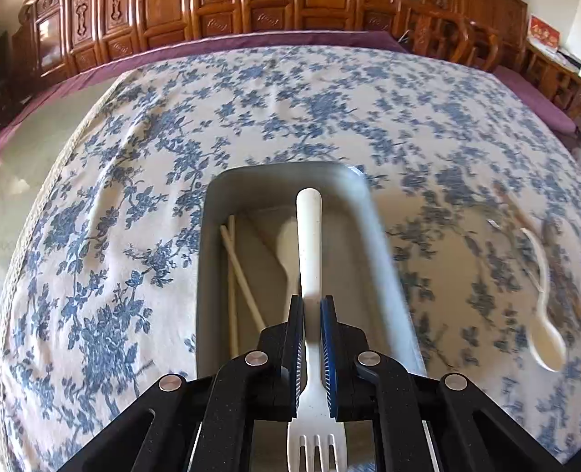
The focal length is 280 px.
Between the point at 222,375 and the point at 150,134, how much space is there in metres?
0.373

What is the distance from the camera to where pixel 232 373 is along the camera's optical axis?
0.242ft

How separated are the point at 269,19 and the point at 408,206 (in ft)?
3.743

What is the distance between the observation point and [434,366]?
6.97 inches

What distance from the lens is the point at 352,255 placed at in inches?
9.14

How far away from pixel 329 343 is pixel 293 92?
0.398 meters

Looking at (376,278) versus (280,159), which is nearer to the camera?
(376,278)

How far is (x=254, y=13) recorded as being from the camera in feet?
2.989

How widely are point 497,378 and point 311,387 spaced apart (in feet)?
0.572

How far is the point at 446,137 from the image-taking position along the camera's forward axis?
1.107ft

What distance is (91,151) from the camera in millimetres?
333

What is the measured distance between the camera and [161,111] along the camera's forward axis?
376mm

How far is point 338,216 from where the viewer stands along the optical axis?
0.254 m

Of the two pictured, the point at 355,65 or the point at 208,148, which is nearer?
the point at 208,148

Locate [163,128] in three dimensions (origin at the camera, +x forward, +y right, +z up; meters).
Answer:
(0.349, -0.184, 0.151)

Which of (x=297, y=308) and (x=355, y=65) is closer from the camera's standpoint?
(x=297, y=308)

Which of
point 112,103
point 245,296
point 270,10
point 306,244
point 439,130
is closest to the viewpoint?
point 306,244

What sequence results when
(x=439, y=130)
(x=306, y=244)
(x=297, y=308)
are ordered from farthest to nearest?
(x=439, y=130), (x=306, y=244), (x=297, y=308)

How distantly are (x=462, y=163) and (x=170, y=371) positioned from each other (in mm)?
390

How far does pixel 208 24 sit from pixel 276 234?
3.923ft

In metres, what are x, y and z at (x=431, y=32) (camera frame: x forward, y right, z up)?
(0.698, 0.481, 0.724)

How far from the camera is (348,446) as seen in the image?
0.483 feet

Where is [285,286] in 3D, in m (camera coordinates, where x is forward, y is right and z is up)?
(0.217, -0.004, -0.039)
